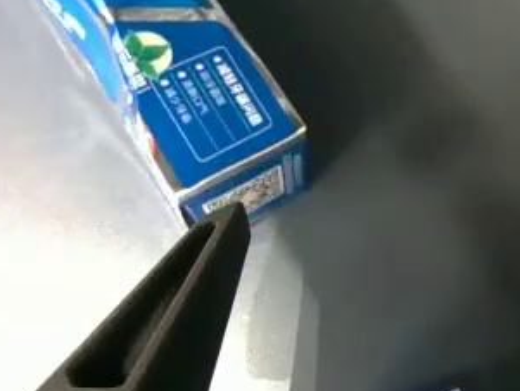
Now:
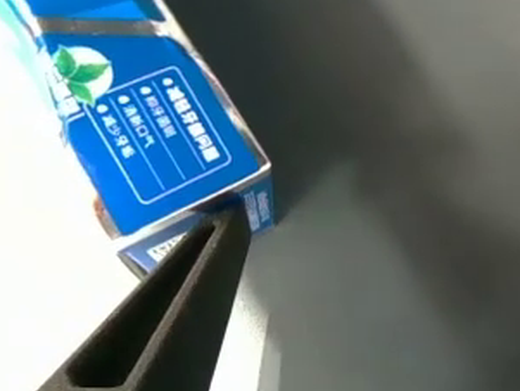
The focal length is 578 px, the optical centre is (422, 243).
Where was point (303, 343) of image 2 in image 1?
[333, 293]
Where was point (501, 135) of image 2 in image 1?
[518, 114]
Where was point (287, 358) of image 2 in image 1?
[319, 306]
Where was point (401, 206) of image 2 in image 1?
[425, 175]
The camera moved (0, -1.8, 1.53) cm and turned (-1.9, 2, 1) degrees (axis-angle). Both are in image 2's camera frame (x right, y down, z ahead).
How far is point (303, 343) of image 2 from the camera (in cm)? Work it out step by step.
Match in image 1: (333, 293)
Lens distortion: small
Corrected for the turn = (333, 293) rotated by (1.9, -2, -1) degrees = (313, 276)
Parallax in y = 276 − 343 = -67 px
Pixels from centre = 276 − 243 = 33 px
Depth = (focal length × move down − pixels from centre × move ahead) ÷ parallax = (578 × (-1.8) − 33 × 1.53) ÷ (-67) = (-1040.4 − 50.49) ÷ (-67) = -1090.89 ÷ (-67) = 16.3 cm
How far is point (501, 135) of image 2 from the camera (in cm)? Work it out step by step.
Match in image 1: (518, 114)
Lens distortion: small
Corrected for the turn = (518, 114) rotated by (1.9, -2, -1) degrees = (496, 93)
Parallax in y = 93 − 135 = -42 px
Pixels from centre = 93 − 243 = -150 px
Depth = (focal length × move down − pixels from centre × move ahead) ÷ parallax = (578 × (-1.8) − (-150) × 1.53) ÷ (-42) = (-1040.4 − (-229.5)) ÷ (-42) = -810.9 ÷ (-42) = 19.3 cm
